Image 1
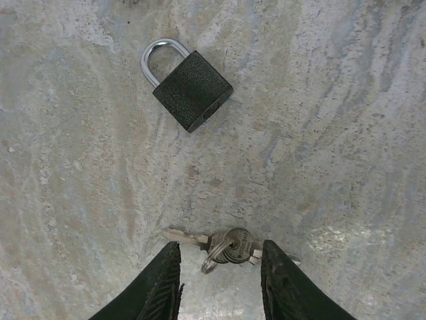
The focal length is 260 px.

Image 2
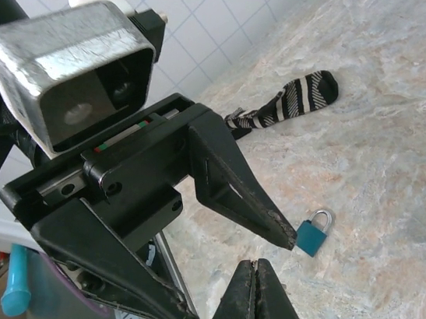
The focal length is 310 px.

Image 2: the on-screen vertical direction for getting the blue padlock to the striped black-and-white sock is up
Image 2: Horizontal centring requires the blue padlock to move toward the left.
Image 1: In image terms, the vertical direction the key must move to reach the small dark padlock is up.
